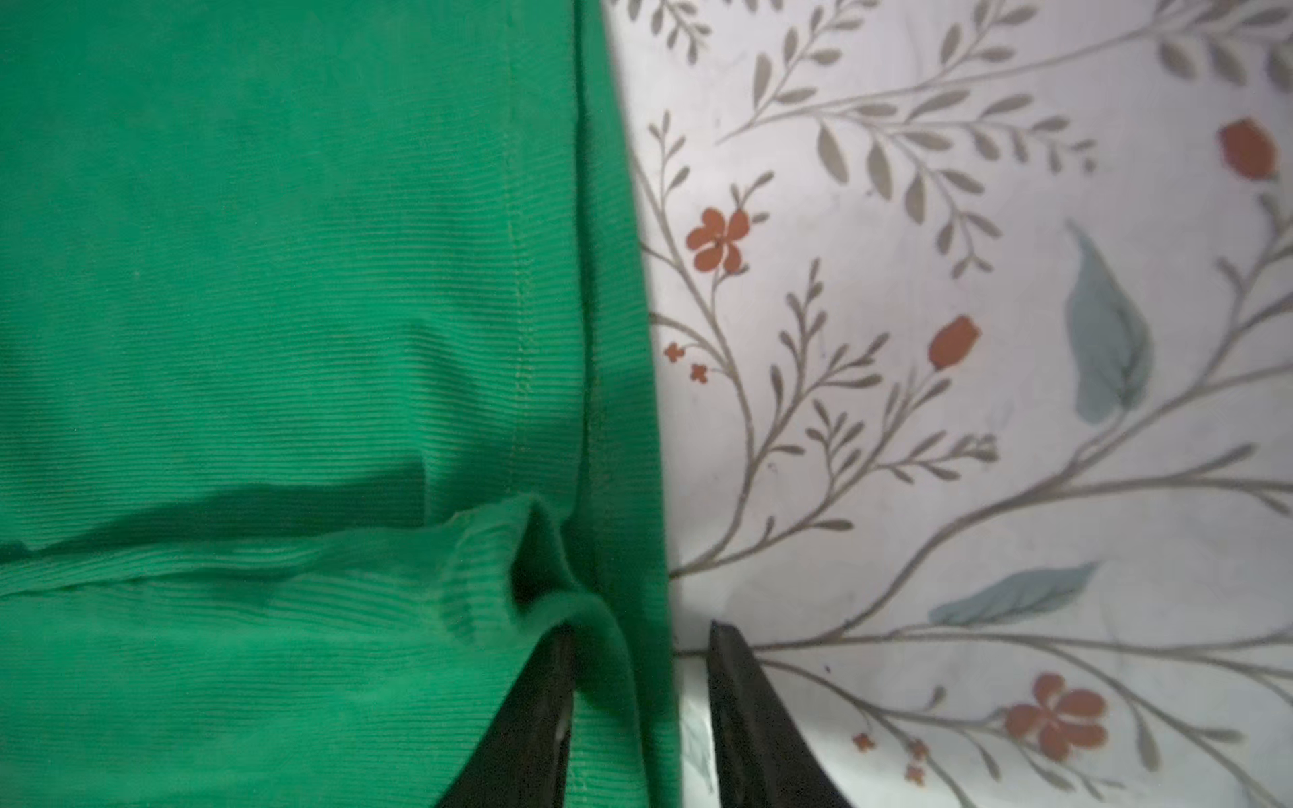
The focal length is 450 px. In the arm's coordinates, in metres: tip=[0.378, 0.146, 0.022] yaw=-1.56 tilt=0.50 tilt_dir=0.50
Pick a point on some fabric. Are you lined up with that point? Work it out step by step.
Fabric: at (329, 456)
Spot straight below the gripper: (641, 640)
Offset right in the image ≈ -0.075 m
Offset up in the image ≈ 0.037 m
Image right, in the arm's axes = (cos(yaw), sin(yaw)) = (cos(-1.56), sin(-1.56)) = (0.011, -1.000)
Image up, in the arm's axes = (-sin(yaw), cos(yaw)) = (1.000, 0.011)
Move = offset right · image right + offset up · image up = -0.075 · (0.011, -1.000) + 0.037 · (1.000, 0.011) = (0.036, 0.075) m
Goal = tip + move = (0.378, 0.146) + (0.036, 0.075) = (0.414, 0.221) m
Length of the move = √(0.036² + 0.075²) = 0.083 m
Lined up (within 0.02 m)? 0.083 ≥ 0.02, so no
